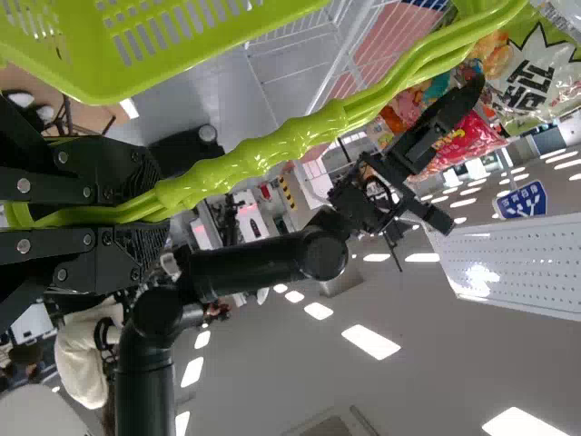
In this image, the depth of the green handles at (263, 150) is roughly 0.172 m.
From the lens, the spot at (93, 391) is about 1.822 m away.
The distance of the spot at (29, 157) from the green handles at (263, 150) is about 0.096 m.
Seen from the camera, of the spot at (258, 253) and the spot at (29, 157) the further one is the spot at (258, 253).
